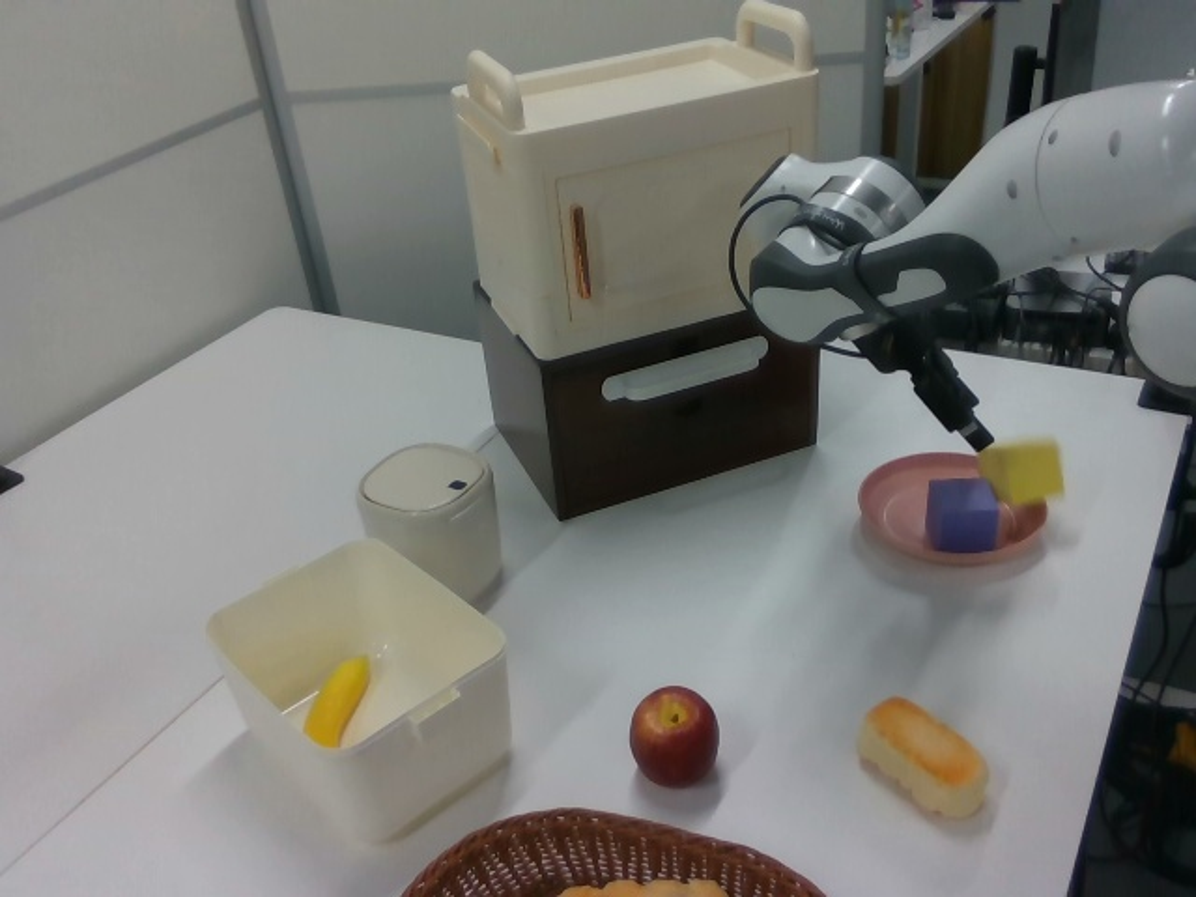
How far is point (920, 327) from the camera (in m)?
1.108
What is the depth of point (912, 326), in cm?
110.4
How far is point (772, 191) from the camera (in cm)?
105.2
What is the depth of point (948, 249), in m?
0.821
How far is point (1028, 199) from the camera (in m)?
0.774
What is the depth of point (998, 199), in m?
0.793
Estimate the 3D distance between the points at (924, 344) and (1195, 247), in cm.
47.0
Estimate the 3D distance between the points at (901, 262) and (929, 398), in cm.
27.2
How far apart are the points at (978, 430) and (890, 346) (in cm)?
12.0
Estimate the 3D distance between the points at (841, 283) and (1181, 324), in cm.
30.9
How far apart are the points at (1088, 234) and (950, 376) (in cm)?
37.8
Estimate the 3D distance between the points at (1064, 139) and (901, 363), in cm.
39.2
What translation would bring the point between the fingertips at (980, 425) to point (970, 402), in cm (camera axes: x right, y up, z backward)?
0.2, 2.5, -3.6
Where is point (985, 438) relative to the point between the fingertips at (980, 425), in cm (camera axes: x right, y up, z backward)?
-1.3, -1.4, 5.5
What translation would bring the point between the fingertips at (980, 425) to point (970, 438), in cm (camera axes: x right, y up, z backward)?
-2.7, -1.4, 5.3
